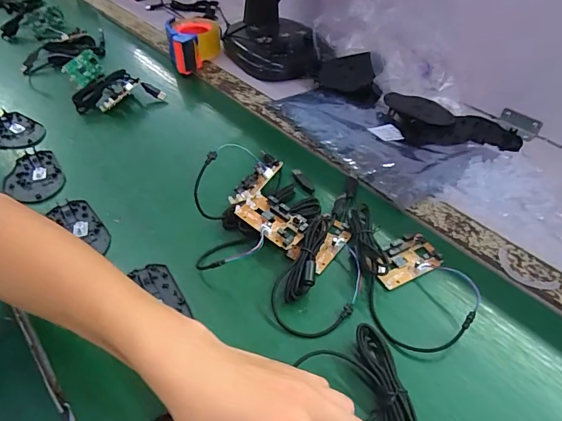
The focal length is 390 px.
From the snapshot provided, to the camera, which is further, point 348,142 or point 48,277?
point 348,142

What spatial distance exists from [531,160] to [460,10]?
0.261m

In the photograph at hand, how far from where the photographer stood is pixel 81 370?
0.351 metres

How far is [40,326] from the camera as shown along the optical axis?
0.372m

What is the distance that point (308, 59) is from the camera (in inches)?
28.94

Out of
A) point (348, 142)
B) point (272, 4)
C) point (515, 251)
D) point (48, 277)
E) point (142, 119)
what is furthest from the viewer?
point (272, 4)

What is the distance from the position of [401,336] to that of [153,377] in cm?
22.8

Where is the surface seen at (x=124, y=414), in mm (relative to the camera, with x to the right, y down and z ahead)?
(-134, 175, 328)

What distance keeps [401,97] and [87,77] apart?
56.9 cm

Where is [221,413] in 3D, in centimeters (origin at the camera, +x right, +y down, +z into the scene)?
(-3.7, 12.7, 24.1)

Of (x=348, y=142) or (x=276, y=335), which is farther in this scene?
(x=348, y=142)

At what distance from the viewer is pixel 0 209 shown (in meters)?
0.311

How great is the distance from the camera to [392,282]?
0.412 meters

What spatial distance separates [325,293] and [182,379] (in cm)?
19.5

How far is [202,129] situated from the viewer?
0.648 metres

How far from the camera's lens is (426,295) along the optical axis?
0.404 m

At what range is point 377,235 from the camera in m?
0.446

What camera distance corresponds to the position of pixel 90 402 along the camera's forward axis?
33.3 cm

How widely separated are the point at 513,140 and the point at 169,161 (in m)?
0.528

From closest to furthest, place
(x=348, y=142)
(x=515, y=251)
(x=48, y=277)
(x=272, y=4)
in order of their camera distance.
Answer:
(x=48, y=277)
(x=515, y=251)
(x=348, y=142)
(x=272, y=4)

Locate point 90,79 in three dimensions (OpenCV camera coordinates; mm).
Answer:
(-360, -248, 737)

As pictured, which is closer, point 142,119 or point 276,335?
point 276,335

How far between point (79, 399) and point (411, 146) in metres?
0.514
